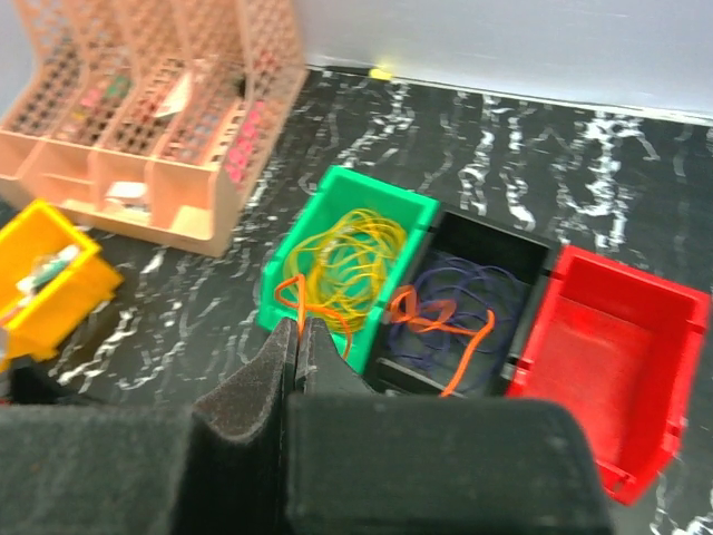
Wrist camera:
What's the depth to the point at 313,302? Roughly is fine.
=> That's 0.52 metres.
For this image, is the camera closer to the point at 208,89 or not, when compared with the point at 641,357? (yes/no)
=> No
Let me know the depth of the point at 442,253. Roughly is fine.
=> About 0.54 metres.
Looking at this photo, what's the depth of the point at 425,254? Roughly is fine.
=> The point at 425,254 sits about 0.46 metres away.
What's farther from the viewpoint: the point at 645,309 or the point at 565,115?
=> The point at 565,115 sits farther back.
